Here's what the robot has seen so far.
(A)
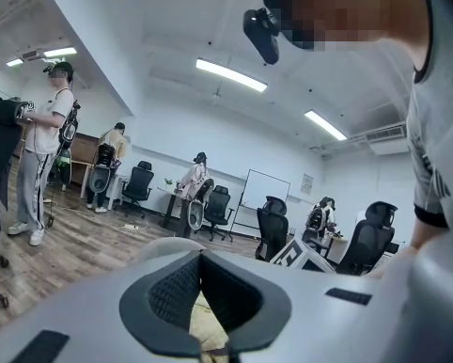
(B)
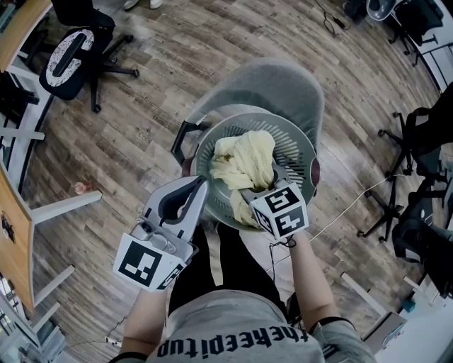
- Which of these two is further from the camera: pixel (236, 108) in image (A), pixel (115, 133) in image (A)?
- Pixel (236, 108) in image (A)
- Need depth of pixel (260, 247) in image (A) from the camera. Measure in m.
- 1.47m
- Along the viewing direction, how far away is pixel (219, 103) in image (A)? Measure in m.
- 3.04m
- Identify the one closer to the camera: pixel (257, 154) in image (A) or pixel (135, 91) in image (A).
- Pixel (135, 91) in image (A)
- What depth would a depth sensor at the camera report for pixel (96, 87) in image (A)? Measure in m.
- 2.22m
